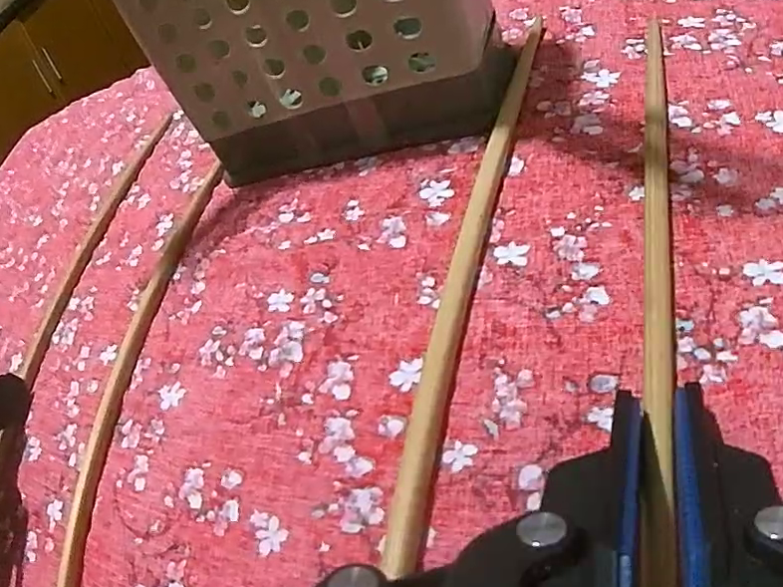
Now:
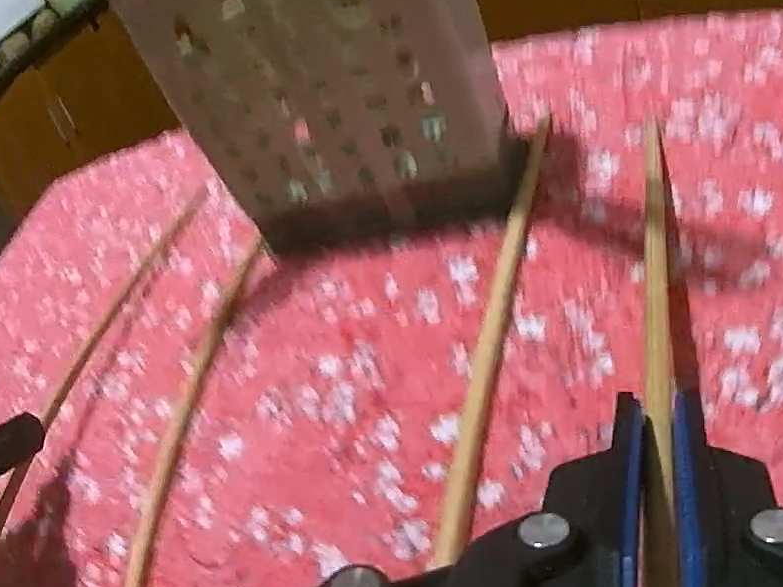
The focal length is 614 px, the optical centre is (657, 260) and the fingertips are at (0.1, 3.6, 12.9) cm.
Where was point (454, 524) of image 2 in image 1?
[411, 490]
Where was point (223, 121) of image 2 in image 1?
[177, 30]
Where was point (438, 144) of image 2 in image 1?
[413, 47]
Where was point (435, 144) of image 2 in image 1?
[410, 47]
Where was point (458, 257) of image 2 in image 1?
[431, 179]
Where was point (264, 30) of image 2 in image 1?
out of view
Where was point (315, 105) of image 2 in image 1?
[276, 6]
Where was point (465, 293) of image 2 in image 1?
[437, 216]
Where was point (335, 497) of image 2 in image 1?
[277, 456]
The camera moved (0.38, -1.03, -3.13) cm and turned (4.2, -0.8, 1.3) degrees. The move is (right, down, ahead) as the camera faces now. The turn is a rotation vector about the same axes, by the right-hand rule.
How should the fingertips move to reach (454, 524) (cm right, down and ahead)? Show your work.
Match in image 1: (411, 490)
Lens distortion: noticeable, but triangulation still works here
Corrected for the turn = (411, 490) rotated by (-4.2, 0.8, -1.3) degrees = (419, 547)
Shift in x = 419 - 454 = -35 px
Pixels from centre = 419 - 657 = -238 px
Depth = (focal length * move right - pixels from centre * move ahead) / shift = (614 * 0.38 - (-238) * (-3.13)) / (-35) = (233.32 - 744.94) / (-35) = -511.62 / (-35) = 14.6 cm
Right of the camera: about -5.4 cm
Down from the camera: about 7.0 cm
Offset = (right, down, depth) - fingertips = (-5.4, 7.0, 14.6) - (0.1, 3.6, 12.9) = (-5.5, 3.4, 1.7) cm
Between the fingers? no
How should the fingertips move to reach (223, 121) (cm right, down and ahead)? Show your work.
Match in image 1: (177, 30)
Lens distortion: too large to triangulate
Estimated depth: about 19.1 cm
Right of the camera: about -16.9 cm
Down from the camera: about -5.4 cm
Offset = (right, down, depth) - fingertips = (-16.9, -5.4, 19.1) - (0.1, 3.6, 12.9) = (-17.0, -9.0, 6.2) cm
Between the fingers? no
